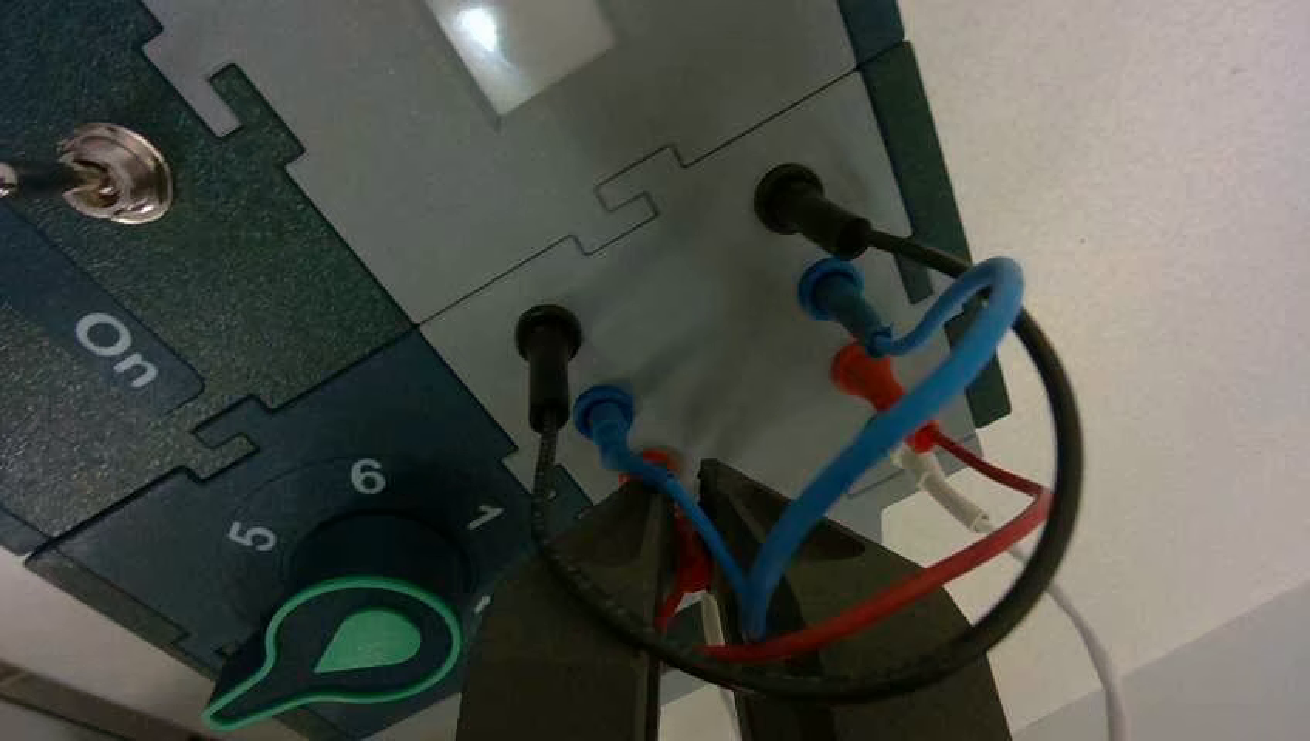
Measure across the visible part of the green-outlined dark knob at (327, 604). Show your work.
Physical span ≈ 4.1 cm
Edges: (315, 532), (344, 700)
Apparent span = sqrt((344 - 315)^2 + (700 - 532)^2) = 170 px
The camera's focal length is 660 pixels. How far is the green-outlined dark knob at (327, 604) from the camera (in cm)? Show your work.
Depth = focal length * physical span / apparent span = 660 * 4.1 / 170 = 15.9 cm
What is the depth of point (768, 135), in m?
0.124
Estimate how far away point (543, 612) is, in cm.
7.5
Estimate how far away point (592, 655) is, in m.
0.070
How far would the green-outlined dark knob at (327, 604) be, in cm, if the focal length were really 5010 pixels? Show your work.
Depth = focal length * physical span / apparent span = 5010 * 4.1 / 170 = 120.8 cm
